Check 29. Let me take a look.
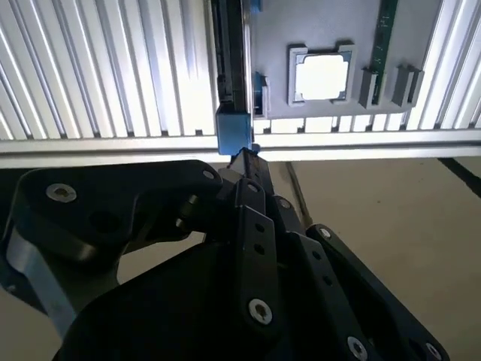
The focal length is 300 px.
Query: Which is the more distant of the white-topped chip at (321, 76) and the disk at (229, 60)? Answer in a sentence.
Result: Measured from the camera, the farther of the white-topped chip at (321, 76) and the disk at (229, 60) is the white-topped chip.
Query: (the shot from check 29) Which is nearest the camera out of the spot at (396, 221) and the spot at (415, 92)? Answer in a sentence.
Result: Of the spot at (396, 221) and the spot at (415, 92), the lower depth value goes to the spot at (415, 92).
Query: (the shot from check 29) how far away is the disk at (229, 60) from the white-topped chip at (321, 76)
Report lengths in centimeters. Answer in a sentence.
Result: distance from the white-topped chip at (321, 76) to the disk at (229, 60) is roughly 16.9 cm
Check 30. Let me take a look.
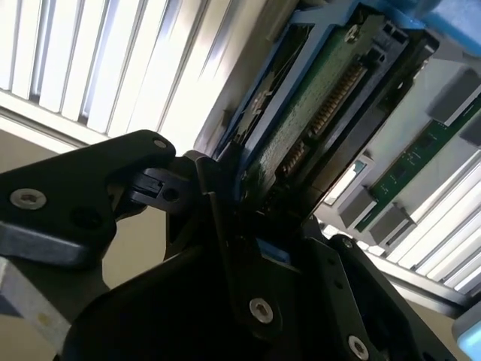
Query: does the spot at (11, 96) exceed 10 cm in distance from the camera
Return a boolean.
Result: true
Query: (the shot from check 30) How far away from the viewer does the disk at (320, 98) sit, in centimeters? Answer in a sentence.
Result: The z-distance from the camera to the disk at (320, 98) is 10.6 cm.
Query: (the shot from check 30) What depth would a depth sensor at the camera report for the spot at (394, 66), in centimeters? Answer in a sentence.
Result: The spot at (394, 66) sits 9.4 cm from the camera.
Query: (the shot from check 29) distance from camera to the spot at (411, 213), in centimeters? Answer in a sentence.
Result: The spot at (411, 213) appears at a camera distance of 143.2 cm.
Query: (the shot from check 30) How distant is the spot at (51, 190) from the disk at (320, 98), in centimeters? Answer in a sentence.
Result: Measured point to point, the disk at (320, 98) and the spot at (51, 190) are 8.8 cm apart.
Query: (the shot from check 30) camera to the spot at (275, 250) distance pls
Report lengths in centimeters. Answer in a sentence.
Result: The spot at (275, 250) lies at roughly 11.0 cm from the camera.
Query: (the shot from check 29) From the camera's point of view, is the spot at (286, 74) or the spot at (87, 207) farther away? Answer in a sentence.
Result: Checking the spot at (87, 207) against the spot at (286, 74), the farther from the camera turns out to be the spot at (286, 74).
